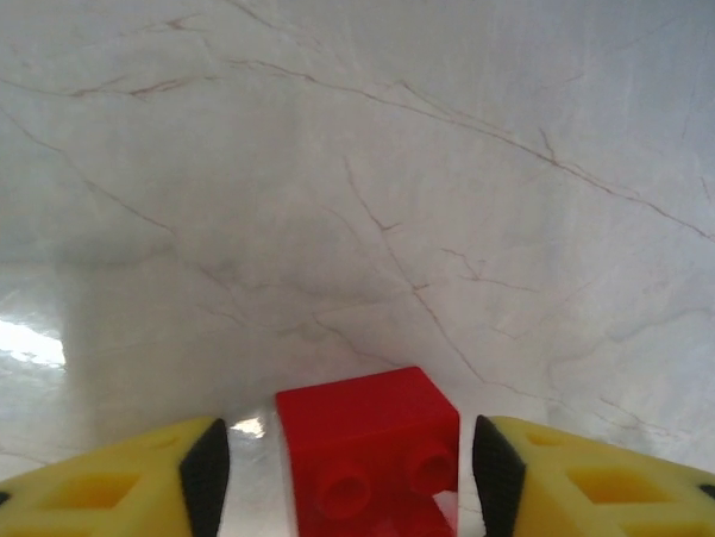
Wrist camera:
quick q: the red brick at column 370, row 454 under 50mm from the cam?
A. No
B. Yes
A.
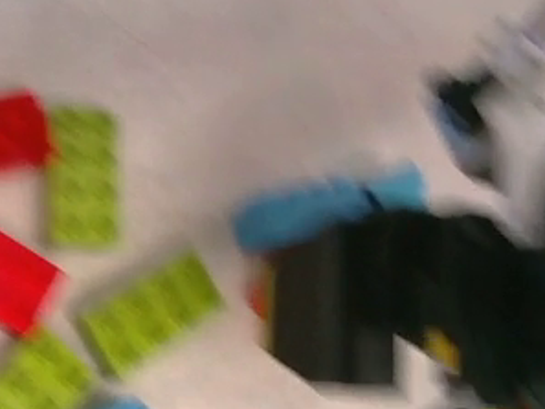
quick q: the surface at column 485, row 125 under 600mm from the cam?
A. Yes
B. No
A.
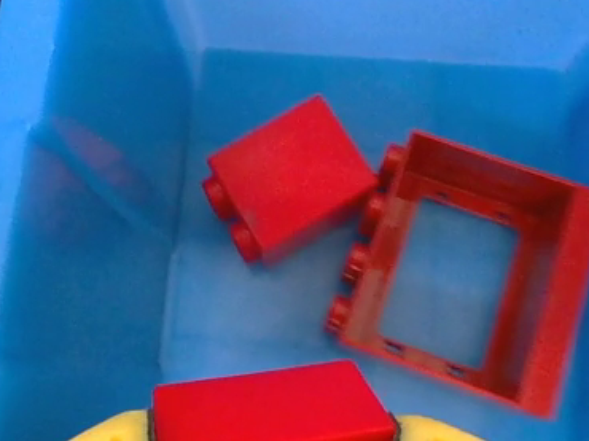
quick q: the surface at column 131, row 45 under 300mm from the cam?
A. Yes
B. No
A.
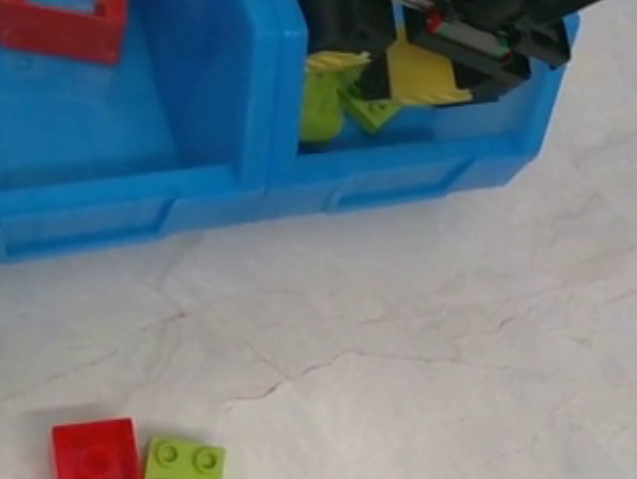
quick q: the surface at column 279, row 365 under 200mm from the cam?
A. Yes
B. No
B.
